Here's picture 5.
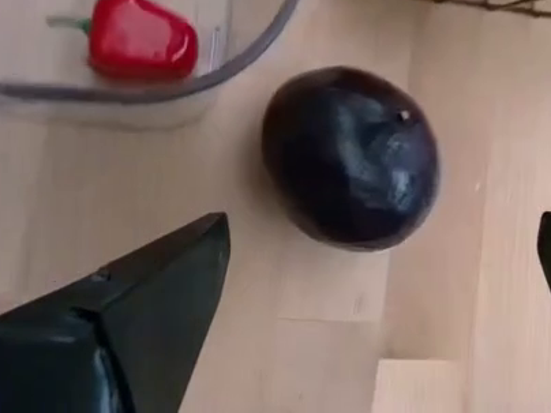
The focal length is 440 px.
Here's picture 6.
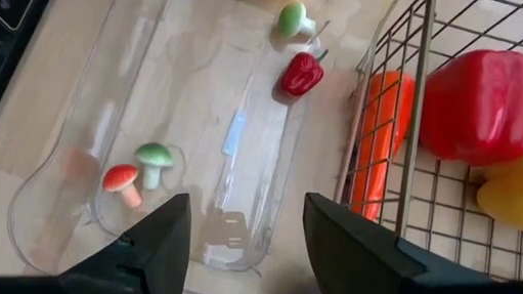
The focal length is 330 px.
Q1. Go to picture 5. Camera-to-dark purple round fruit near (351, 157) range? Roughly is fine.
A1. Depth: 14 cm.

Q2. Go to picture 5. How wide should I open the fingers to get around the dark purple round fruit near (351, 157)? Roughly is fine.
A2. 6 cm or so.

